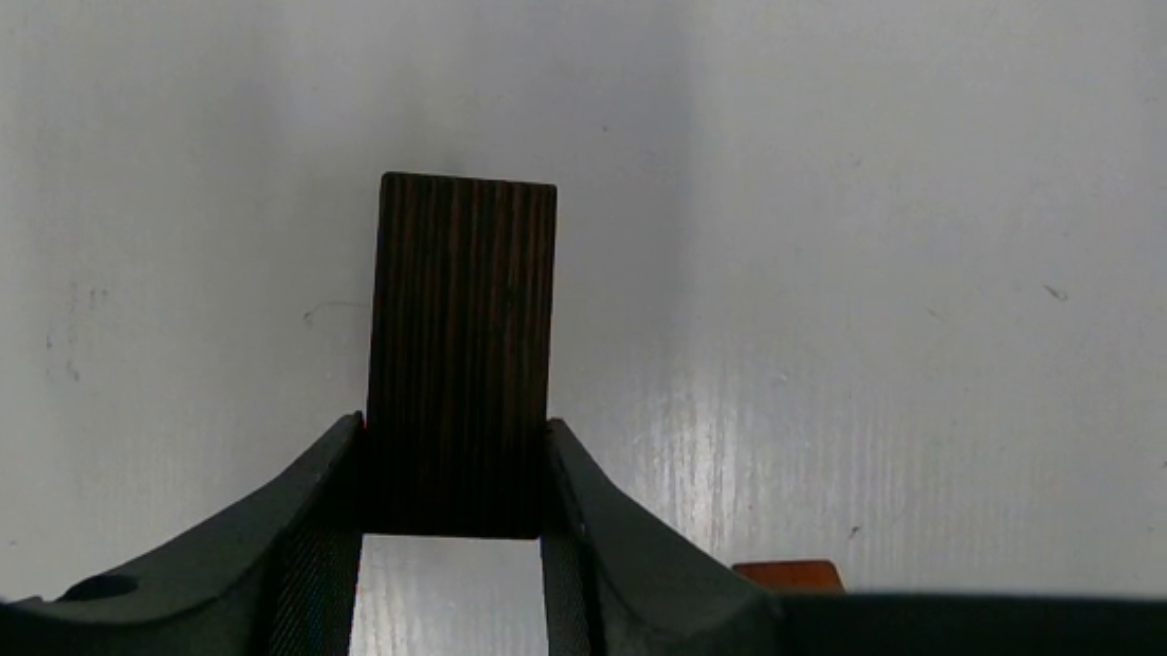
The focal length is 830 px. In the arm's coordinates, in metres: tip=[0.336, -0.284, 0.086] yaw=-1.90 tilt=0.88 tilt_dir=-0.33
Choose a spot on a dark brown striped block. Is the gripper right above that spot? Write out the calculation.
Dark brown striped block: pixel (458, 369)
Spot straight below the gripper: (453, 436)
Offset right in the image ≈ 0.001 m
Offset up in the image ≈ 0.012 m
Image right, in the arm's axes = (cos(yaw), sin(yaw)) = (cos(-1.90), sin(-1.90)) = (-0.323, -0.946)
Image up, in the arm's axes = (-sin(yaw), cos(yaw)) = (0.946, -0.323)
Move = offset right × image right + offset up × image up = 0.001 × (-0.323, -0.946) + 0.012 × (0.946, -0.323) = (0.011, -0.005) m
Target = tip + move = (0.336, -0.284) + (0.011, -0.005) = (0.347, -0.289) m
Length of the move = √(0.011² + (-0.005)²) = 0.012 m
Lined up (within 0.02 m)? 0.012 < 0.02, so yes
